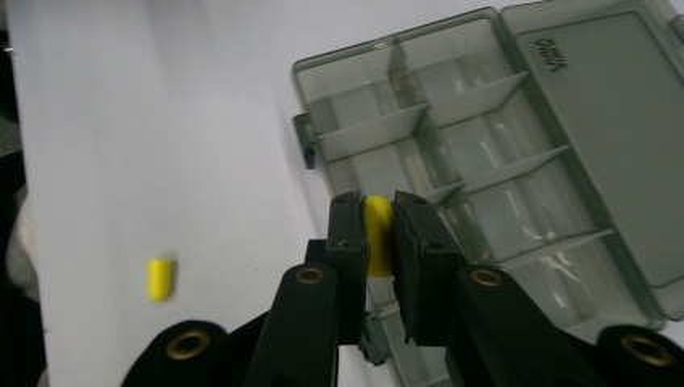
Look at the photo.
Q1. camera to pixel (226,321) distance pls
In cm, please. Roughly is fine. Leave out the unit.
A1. 21

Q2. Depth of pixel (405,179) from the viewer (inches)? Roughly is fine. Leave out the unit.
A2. 9

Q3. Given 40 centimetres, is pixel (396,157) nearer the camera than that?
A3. yep

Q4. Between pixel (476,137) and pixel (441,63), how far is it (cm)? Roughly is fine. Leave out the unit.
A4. 6

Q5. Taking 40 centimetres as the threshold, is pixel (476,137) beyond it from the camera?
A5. nope

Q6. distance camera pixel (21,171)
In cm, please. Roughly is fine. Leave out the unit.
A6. 41

